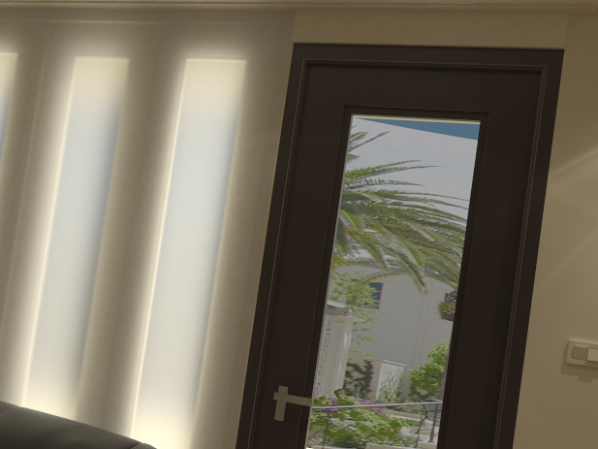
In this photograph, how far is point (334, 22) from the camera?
334cm

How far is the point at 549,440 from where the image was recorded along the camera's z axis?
2.88 m

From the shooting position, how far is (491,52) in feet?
10.3

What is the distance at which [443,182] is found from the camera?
3187 millimetres

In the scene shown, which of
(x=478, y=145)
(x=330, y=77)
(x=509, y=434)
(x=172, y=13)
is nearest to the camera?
(x=509, y=434)

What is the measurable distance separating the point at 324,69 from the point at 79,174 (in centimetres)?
111

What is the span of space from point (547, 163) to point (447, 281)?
0.54 m

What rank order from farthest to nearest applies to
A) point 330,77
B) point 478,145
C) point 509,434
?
point 330,77, point 478,145, point 509,434

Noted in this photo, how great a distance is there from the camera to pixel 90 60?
3.68 meters

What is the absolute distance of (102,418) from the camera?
341 centimetres

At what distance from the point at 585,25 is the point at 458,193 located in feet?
2.35

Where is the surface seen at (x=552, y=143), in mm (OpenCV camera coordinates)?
(882, -281, 3028)

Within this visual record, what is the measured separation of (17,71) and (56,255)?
2.79 ft

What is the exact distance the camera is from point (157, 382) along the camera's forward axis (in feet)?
11.0

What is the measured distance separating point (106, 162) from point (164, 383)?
95 centimetres

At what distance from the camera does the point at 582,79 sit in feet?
9.94

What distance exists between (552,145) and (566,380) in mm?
809

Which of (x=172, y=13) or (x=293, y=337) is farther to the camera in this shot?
(x=172, y=13)

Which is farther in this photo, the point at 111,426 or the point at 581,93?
the point at 111,426

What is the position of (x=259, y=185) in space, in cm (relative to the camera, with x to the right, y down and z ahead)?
(-15, -15, 334)

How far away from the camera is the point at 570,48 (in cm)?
306

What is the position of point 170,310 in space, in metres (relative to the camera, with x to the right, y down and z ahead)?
(-0.51, 0.34, 3.38)

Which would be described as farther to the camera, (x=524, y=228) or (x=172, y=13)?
(x=172, y=13)
